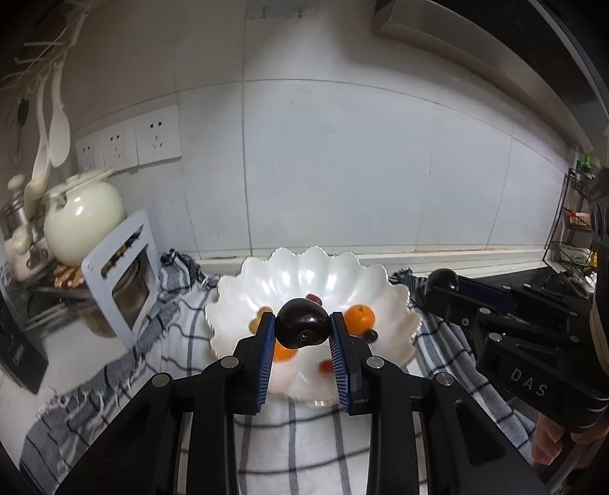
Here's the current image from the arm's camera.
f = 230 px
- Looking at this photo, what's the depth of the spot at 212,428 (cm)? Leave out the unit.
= 4.6
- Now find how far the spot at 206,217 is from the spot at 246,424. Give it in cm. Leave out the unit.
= 32.9
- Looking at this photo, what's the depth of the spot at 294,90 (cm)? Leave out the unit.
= 28.7
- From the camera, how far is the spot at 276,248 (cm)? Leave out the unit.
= 43.1
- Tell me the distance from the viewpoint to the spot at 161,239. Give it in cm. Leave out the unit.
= 39.4
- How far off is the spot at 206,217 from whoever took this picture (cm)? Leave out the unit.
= 38.4
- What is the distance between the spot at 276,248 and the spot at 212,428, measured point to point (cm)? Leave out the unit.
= 39.1
